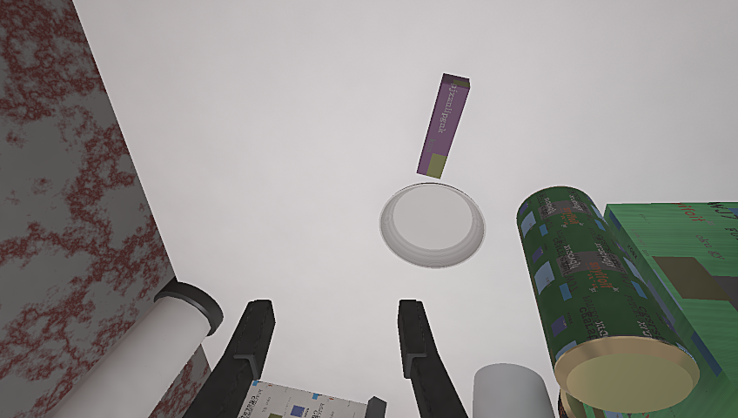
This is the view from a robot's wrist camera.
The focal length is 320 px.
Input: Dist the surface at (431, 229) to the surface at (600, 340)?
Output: Approx. 155 mm
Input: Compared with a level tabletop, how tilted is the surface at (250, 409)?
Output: Approx. 90 degrees
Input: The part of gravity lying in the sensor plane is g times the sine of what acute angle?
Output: Approx. 36 degrees
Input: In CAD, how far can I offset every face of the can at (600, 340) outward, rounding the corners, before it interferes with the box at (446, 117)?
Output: Approx. 68 mm
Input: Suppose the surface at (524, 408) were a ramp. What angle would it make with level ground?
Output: Approx. 88 degrees
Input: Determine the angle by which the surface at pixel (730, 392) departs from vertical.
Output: Approx. 0 degrees
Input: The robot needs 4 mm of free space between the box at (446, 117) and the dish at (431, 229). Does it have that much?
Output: Yes
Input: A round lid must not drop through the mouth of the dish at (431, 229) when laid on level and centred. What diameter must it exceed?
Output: Approx. 82 mm
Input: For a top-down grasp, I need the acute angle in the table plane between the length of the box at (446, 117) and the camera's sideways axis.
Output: Approx. 81 degrees
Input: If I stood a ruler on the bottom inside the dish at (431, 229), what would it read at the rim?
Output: Approx. 15 mm
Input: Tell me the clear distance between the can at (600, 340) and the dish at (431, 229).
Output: Approx. 23 mm
